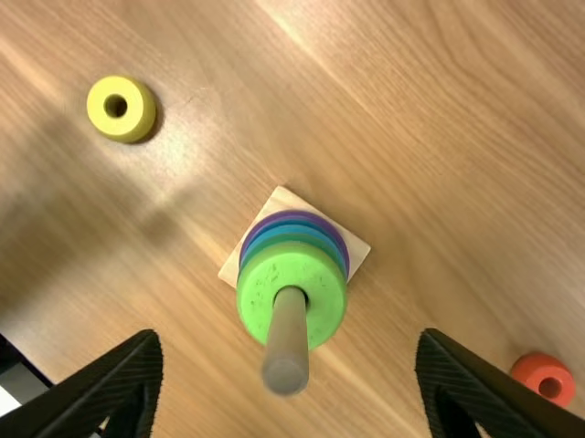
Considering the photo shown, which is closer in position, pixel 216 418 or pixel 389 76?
pixel 389 76

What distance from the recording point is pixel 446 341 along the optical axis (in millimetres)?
81

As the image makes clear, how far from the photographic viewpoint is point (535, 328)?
0.285 meters

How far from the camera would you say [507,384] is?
0.062m

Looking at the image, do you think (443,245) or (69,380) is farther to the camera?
(443,245)

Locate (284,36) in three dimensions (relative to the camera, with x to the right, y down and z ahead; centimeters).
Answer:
(-0.1, -14.1, 26.9)

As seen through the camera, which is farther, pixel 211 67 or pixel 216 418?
pixel 216 418

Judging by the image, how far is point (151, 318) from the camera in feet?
0.957

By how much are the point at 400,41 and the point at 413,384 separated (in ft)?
0.900

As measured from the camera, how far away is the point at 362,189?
0.278m

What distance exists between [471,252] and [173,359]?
25.8 cm

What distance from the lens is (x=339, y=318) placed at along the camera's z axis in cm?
16.6

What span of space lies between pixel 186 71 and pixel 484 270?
28.3 centimetres

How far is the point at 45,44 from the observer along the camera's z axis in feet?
0.899

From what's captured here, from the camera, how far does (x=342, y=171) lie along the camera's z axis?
0.910ft

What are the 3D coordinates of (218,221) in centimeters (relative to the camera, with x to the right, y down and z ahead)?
(-5.4, 0.1, 28.3)

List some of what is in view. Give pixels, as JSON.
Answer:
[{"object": "light green ring", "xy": [260, 287]}, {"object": "yellow ring", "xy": [122, 109]}, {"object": "orange ring", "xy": [544, 378]}, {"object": "peg", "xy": [288, 342]}]

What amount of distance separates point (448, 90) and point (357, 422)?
279mm
